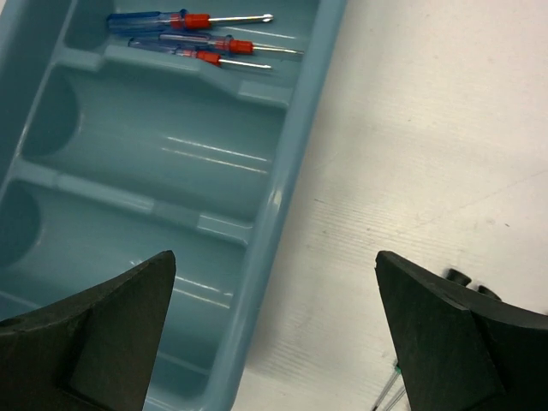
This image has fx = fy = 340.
How far is the screwdriver at (122, 23) beyond where the jaws currently end, along the gripper axis? No need to be exact. Tell me briefly.
The screwdriver at (122, 23) is 31 centimetres ahead.
To center the gripper on the screwdriver at (122, 23), go left or right? Tell me briefly.
From what I can see, left.
